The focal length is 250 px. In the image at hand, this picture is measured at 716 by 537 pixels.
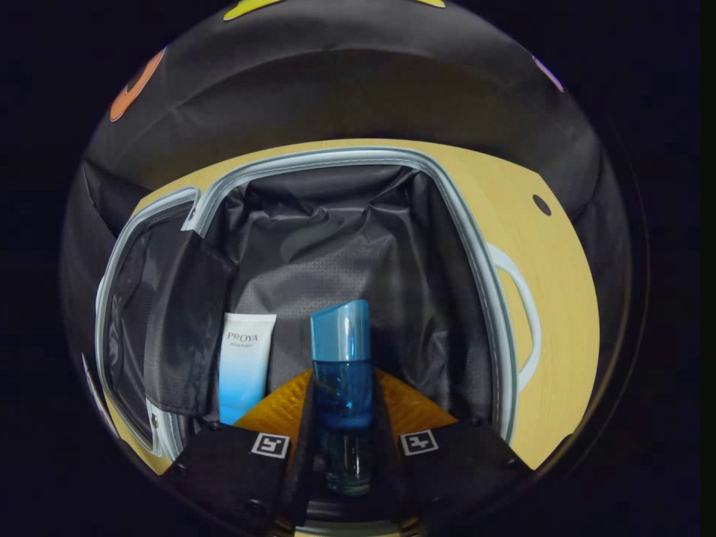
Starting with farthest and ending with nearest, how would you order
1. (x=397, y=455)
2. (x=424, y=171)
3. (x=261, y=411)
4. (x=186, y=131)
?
1. (x=186, y=131)
2. (x=424, y=171)
3. (x=261, y=411)
4. (x=397, y=455)

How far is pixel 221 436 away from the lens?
2.22 inches

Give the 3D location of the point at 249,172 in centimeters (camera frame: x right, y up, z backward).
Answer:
(-12.3, 13.1, -24.6)

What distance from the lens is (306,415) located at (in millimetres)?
86

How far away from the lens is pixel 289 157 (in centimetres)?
24.8

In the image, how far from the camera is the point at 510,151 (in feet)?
1.508

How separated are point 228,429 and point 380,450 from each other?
0.058 m

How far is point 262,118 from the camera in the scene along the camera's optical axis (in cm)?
38.6

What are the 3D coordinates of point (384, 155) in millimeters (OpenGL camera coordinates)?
(32, 147, -252)

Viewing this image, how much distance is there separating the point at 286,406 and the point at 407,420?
56 millimetres

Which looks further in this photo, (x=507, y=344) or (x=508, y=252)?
(x=508, y=252)

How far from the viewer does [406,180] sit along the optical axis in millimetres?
269

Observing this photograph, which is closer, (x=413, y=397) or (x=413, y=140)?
(x=413, y=397)

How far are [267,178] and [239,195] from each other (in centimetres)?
4.2

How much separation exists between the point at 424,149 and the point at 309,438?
49.9 cm

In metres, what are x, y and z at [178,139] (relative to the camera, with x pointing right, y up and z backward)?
(-0.403, 0.361, -0.376)

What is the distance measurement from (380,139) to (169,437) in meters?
0.595

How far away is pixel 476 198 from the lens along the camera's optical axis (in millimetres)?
337

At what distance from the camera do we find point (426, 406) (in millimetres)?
91

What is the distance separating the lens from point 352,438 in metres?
0.098

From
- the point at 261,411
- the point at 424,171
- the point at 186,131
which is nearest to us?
the point at 261,411

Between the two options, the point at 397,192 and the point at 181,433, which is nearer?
the point at 181,433

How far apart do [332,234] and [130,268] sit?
1.074ft
